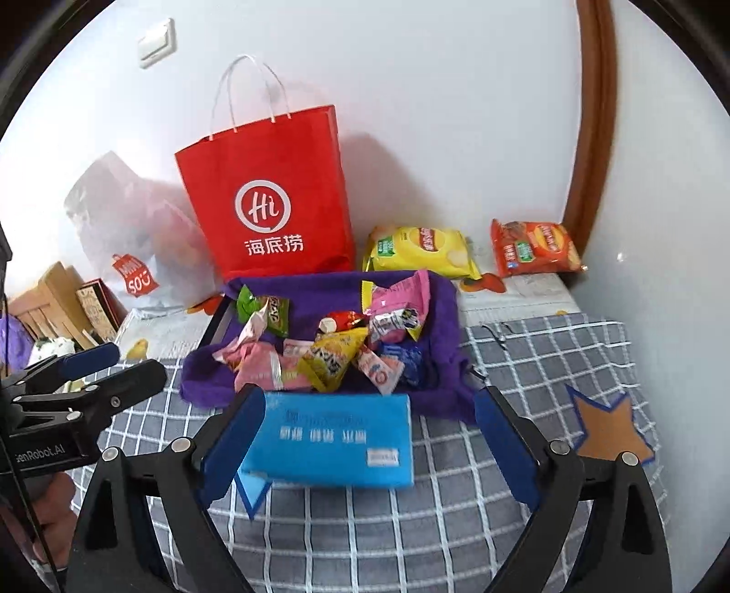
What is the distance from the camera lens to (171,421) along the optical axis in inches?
11.69

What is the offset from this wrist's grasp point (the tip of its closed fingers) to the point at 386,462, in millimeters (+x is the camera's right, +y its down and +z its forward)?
(13, 93, 86)

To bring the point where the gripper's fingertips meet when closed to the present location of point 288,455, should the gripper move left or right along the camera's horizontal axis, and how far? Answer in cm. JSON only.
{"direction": "left", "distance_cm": 7.4}

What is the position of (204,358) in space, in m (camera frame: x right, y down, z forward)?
(-0.229, 0.066, 0.338)

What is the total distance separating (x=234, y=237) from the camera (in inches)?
15.74

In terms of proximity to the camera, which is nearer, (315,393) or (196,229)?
(315,393)

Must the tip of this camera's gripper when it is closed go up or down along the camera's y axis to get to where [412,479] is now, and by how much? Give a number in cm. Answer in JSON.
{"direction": "down", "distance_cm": 10.5}

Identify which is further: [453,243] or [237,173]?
[453,243]

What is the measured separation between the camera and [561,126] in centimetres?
37.3

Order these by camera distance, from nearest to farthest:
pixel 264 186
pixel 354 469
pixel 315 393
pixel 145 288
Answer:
pixel 354 469, pixel 315 393, pixel 264 186, pixel 145 288

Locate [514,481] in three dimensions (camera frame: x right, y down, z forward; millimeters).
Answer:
(48, 57, 72)

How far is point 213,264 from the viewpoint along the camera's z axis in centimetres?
45.4

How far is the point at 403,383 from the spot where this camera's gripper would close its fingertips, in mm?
203

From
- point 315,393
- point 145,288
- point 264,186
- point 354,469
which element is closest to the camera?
point 354,469

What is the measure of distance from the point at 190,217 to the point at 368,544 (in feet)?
1.782

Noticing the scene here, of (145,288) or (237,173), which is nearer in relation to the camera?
(237,173)

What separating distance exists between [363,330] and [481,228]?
366 millimetres

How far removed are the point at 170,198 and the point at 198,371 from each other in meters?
0.379

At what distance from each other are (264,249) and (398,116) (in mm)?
313

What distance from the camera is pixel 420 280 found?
386 millimetres

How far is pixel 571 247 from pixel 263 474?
61.7cm

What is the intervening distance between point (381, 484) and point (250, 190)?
0.388 meters

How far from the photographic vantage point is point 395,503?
233 millimetres

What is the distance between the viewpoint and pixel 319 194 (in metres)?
0.359

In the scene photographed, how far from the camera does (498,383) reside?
315 mm

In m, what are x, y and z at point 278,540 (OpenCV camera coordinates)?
(-0.093, 0.233, 0.204)

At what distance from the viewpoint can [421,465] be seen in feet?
0.854
